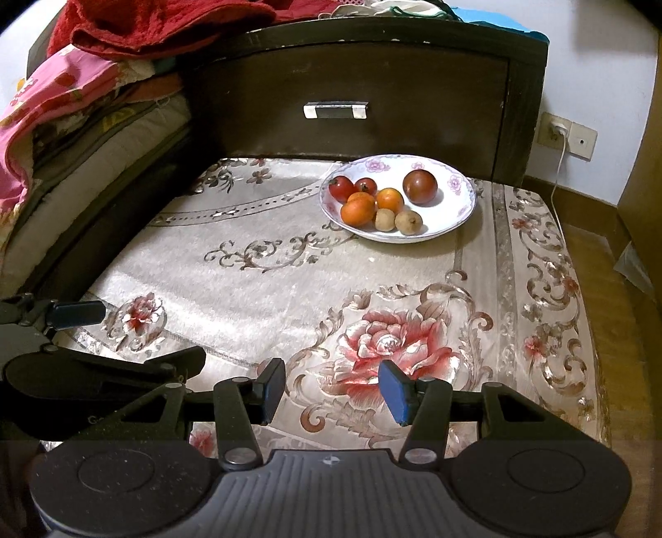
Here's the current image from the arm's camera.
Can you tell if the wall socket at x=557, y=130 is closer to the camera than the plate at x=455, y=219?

nope

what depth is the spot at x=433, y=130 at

Looking through the camera, the spot at x=433, y=130 is about 35.4 cm away.

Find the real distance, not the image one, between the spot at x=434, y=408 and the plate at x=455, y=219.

Straight-line distance, the spot at x=434, y=408 to the plate at x=455, y=219: 27.1 cm.

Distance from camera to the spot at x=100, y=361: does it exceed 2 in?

yep

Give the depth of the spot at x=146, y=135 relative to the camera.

The camera is separated from the spot at x=146, y=135 by 37.4 cm.

